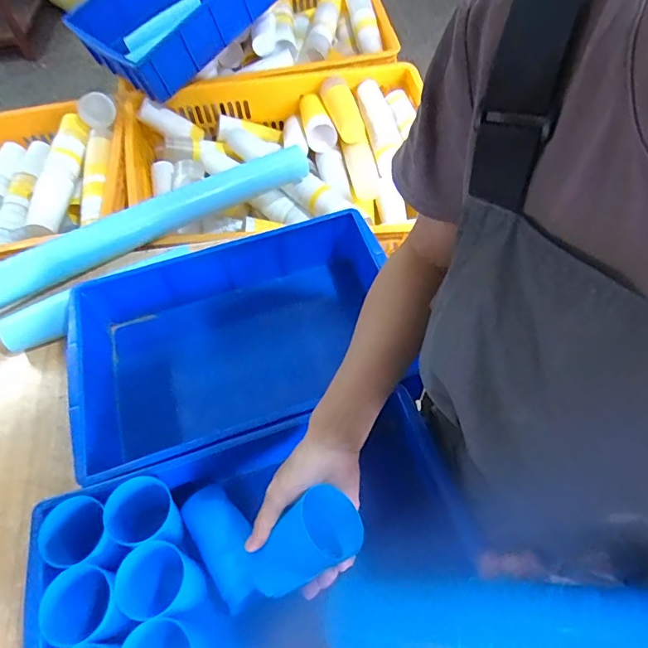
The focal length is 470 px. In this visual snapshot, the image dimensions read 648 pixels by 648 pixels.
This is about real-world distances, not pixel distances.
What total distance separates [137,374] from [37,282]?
23.3 centimetres

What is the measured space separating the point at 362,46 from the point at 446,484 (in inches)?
41.90

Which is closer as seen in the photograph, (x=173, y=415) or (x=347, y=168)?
(x=173, y=415)

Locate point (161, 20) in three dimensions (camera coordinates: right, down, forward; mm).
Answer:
(-336, -627, 965)

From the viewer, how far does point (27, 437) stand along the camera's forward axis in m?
0.606

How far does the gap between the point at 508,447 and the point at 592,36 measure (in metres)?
0.225

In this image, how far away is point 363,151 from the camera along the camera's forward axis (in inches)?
38.88

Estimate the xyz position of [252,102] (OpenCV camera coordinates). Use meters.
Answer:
(-0.160, -0.495, 1.043)

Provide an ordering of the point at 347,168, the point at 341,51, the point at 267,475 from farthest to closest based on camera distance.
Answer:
the point at 341,51
the point at 347,168
the point at 267,475

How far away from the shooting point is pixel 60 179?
863 millimetres

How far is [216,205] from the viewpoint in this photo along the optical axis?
2.679 ft

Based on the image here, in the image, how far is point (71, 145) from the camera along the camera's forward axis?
2.943 ft

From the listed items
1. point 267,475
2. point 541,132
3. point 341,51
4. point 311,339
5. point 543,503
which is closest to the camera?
point 541,132

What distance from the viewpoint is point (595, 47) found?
7.97 inches

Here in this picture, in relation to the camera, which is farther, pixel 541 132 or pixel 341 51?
pixel 341 51

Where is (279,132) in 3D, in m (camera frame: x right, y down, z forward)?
(-0.103, -0.445, 1.083)

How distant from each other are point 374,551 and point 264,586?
10.6 centimetres

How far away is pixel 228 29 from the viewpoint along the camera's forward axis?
998 mm

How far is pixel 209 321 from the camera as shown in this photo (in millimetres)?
680

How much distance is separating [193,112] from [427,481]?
3.181ft

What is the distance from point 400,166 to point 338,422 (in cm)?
22.4

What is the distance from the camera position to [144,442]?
23.14 inches

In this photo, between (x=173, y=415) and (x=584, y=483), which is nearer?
(x=584, y=483)
